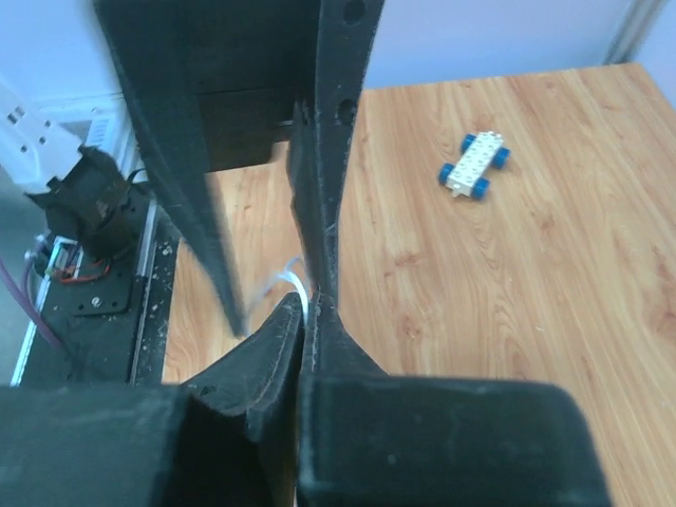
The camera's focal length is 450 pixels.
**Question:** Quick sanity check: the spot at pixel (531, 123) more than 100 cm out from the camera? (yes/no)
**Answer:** No

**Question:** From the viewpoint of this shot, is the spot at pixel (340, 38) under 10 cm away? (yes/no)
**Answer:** No

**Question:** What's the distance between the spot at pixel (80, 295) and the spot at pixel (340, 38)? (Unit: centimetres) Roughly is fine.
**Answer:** 51 cm

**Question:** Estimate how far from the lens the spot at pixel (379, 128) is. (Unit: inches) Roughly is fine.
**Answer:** 26 in

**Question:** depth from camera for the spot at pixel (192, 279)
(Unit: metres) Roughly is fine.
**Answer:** 0.54 m

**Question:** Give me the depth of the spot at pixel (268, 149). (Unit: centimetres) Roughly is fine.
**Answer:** 20 cm

